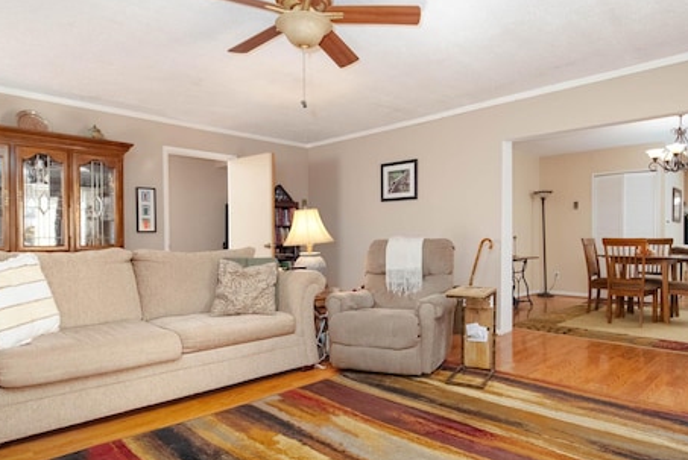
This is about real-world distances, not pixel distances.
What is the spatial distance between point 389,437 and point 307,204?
4.46m

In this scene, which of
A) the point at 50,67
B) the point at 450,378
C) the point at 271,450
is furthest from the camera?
the point at 50,67

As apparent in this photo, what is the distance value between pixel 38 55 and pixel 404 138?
3453 mm

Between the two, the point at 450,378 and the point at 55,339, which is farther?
the point at 450,378

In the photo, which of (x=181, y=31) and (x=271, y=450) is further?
(x=181, y=31)

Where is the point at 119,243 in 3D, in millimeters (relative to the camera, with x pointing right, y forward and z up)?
(-2133, 4619, -137)

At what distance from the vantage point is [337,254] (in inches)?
247

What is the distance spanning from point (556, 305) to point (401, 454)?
16.3ft

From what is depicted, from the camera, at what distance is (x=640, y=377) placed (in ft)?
10.1

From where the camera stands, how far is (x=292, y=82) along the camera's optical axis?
13.5 feet

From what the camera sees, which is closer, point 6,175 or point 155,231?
point 6,175

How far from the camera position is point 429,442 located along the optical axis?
7.10 ft

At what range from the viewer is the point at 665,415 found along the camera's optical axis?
2410 mm

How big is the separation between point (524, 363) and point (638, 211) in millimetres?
4670

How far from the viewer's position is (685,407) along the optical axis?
2.52 meters

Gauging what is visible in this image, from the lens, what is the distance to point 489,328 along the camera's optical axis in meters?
3.23

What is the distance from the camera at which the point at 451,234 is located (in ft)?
16.3

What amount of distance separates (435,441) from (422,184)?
3.44m

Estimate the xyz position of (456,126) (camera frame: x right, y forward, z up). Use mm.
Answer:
(1185, 4906, 1075)

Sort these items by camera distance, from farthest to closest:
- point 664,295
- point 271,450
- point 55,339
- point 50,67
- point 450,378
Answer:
1. point 664,295
2. point 50,67
3. point 450,378
4. point 55,339
5. point 271,450

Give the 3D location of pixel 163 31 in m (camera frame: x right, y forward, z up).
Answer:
(-1.15, 3.13, 1.27)

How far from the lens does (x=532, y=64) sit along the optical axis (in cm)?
361

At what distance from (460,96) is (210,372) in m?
3.26
